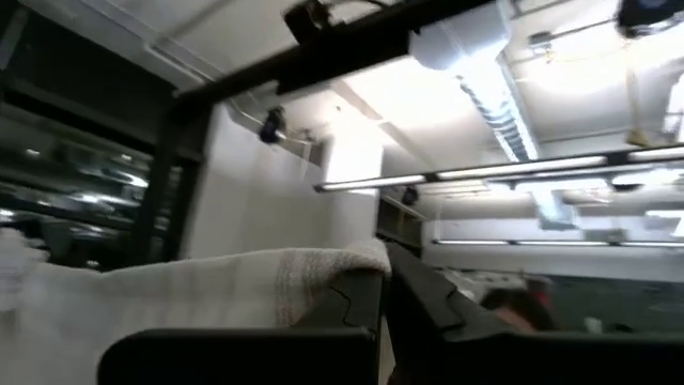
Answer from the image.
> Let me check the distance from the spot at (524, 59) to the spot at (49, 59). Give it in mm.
3080 mm.
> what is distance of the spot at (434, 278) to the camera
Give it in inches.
2.9 in.
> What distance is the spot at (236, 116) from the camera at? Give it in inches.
115.5 in.
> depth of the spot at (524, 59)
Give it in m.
1.975 m.
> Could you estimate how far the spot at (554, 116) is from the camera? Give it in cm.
236.9 cm.
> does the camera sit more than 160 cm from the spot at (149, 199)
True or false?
False.
